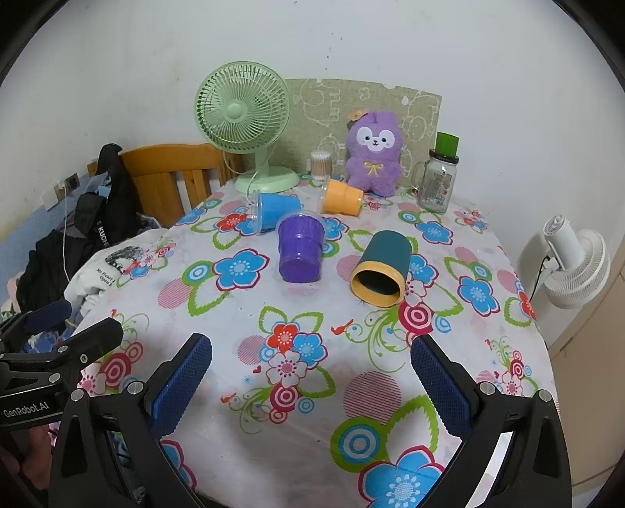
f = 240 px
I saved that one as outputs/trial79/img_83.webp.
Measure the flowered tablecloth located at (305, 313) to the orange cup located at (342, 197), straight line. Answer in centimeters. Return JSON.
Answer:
{"answer_cm": 25.1}
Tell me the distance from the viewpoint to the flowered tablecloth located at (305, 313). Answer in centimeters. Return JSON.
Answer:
{"answer_cm": 29.3}
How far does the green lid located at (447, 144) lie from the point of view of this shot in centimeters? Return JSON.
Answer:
{"answer_cm": 40.7}
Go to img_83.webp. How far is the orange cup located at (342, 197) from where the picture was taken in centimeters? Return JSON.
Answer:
{"answer_cm": 44.3}
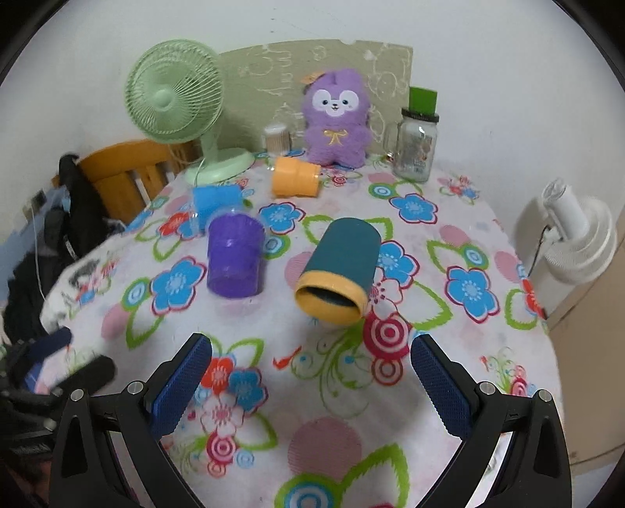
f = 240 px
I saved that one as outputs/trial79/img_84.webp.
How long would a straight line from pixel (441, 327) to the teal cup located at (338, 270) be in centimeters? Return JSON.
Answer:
{"answer_cm": 13.0}
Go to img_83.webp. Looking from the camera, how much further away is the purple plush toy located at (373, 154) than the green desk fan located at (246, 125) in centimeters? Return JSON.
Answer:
{"answer_cm": 8.5}
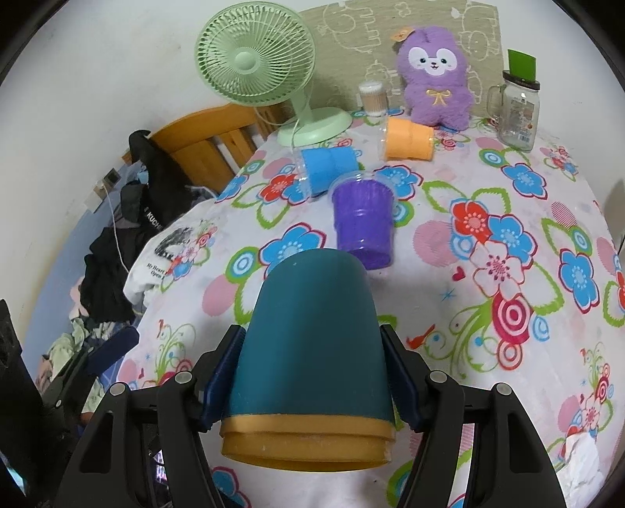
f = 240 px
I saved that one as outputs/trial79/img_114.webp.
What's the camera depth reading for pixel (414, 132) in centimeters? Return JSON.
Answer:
{"answer_cm": 28.1}
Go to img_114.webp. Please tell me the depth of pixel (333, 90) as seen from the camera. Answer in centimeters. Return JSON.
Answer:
{"answer_cm": 46.5}
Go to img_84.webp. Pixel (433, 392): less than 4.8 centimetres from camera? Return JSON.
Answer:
{"answer": false}
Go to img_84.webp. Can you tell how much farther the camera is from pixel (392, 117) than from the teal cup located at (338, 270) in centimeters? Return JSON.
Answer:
{"answer_cm": 25.4}
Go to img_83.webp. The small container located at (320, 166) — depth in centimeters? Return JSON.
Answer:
{"answer_cm": 61.1}
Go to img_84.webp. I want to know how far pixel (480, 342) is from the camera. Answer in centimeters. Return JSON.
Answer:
{"answer_cm": 20.0}
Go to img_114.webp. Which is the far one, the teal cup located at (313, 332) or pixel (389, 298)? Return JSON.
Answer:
{"answer": "pixel (389, 298)"}
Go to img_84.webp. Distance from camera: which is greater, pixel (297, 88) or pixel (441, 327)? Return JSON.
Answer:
{"answer": "pixel (297, 88)"}
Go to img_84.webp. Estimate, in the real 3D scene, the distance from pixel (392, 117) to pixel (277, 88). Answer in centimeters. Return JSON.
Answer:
{"answer_cm": 27.6}
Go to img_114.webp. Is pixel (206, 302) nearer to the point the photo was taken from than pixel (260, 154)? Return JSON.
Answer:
{"answer": true}
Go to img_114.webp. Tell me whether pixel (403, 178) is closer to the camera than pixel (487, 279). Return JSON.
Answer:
{"answer": false}
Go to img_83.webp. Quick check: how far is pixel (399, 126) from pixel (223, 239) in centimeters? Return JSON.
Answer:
{"answer_cm": 51.9}
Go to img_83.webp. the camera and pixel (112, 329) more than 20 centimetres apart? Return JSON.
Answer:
{"answer": false}
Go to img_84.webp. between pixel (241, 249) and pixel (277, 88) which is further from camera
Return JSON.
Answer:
{"answer": "pixel (277, 88)"}
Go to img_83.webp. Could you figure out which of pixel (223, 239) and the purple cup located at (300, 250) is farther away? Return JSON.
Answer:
{"answer": "pixel (223, 239)"}
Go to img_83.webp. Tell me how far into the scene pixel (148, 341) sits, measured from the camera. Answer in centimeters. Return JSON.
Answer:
{"answer_cm": 24.6}
